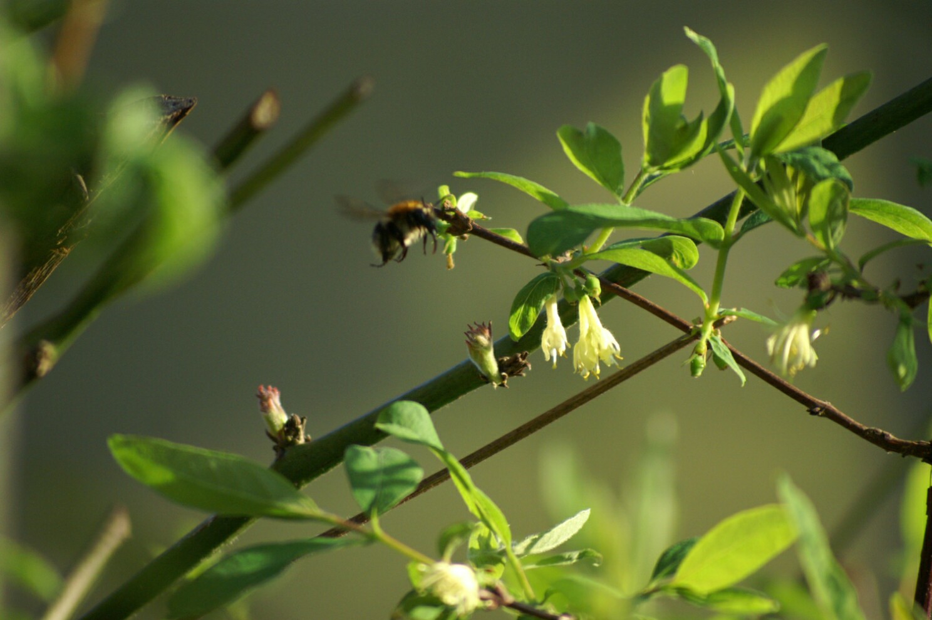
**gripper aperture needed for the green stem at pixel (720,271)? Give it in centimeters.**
Somewhere near 0.2 centimeters.

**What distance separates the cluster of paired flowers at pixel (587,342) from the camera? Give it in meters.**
It's 0.210 meters away.

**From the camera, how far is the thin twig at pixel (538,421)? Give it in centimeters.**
Close to 20.2 centimeters.

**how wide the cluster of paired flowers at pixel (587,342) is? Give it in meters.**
It measures about 0.014 meters.

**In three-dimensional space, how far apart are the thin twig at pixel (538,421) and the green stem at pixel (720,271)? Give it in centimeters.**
Looks like 4.7 centimeters.

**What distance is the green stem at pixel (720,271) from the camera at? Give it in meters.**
Approximately 0.186 meters.

